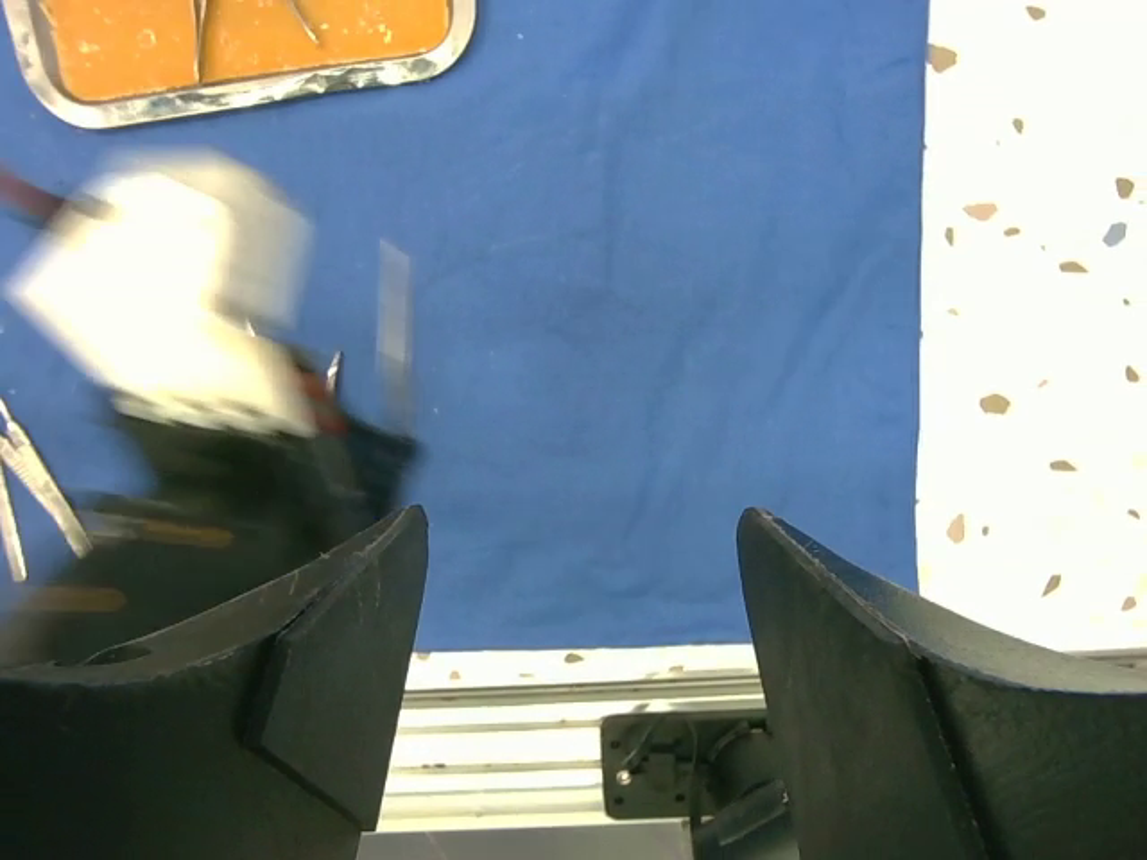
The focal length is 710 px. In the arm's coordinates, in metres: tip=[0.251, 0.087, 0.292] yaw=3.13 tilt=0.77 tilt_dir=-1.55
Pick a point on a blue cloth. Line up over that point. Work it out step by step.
Blue cloth: at (651, 205)
Spot straight below the gripper: (600, 423)
Offset right in the picture ~ 0.029 m
Offset up in the picture ~ 0.126 m
Picture right, in the arm's axes = (cos(yaw), sin(yaw)) = (cos(3.13), sin(3.13)) = (-1.000, 0.012)
Picture up, in the arm's axes = (-sin(yaw), cos(yaw)) = (-0.012, -1.000)
Move = offset right * picture right + offset up * picture up = 0.029 * (-1.000, 0.012) + 0.126 * (-0.012, -1.000) = (-0.031, -0.126) m
Target = tip + move = (0.251, 0.087) + (-0.031, -0.126) = (0.220, -0.039) m
Length of the move = sqrt((-0.031)**2 + (-0.126)**2) = 0.130 m
Lined up before moving (within 0.02 m)? 0.130 >= 0.02, so no
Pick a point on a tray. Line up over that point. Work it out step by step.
Tray: at (212, 97)
Spot straight below the gripper: (600, 423)
Offset right in the picture ~ -0.220 m
Offset up in the picture ~ 0.185 m
Picture right, in the arm's axes = (cos(yaw), sin(yaw)) = (cos(3.13), sin(3.13)) = (-1.000, 0.012)
Picture up, in the arm's axes = (-sin(yaw), cos(yaw)) = (-0.012, -1.000)
Move = offset right * picture right + offset up * picture up = -0.220 * (-1.000, 0.012) + 0.185 * (-0.012, -1.000) = (0.218, -0.188) m
Target = tip + move = (0.251, 0.087) + (0.218, -0.188) = (0.469, -0.101) m
Length of the move = sqrt(0.218**2 + (-0.188)**2) = 0.288 m
Lined up before moving (within 0.02 m)? 0.288 >= 0.02, so no
